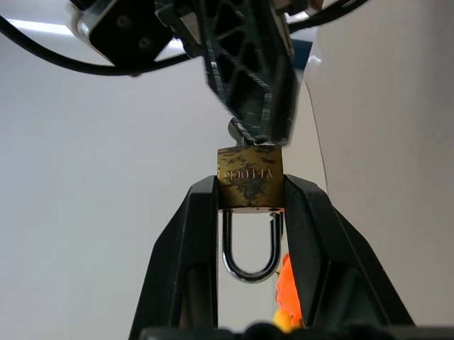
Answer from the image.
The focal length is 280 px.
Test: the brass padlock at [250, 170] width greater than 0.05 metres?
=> Nope
